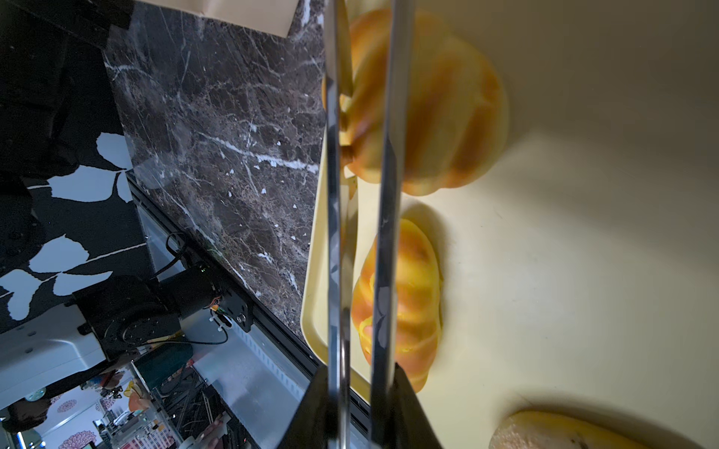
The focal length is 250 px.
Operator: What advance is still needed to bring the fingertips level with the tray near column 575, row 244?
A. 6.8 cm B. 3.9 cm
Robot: B. 3.9 cm
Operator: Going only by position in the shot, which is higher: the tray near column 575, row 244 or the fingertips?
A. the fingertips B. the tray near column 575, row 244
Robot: B. the tray near column 575, row 244
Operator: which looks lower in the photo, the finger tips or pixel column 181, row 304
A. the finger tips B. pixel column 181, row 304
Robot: A. the finger tips
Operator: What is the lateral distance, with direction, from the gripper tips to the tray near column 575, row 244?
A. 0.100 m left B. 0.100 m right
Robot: B. 0.100 m right
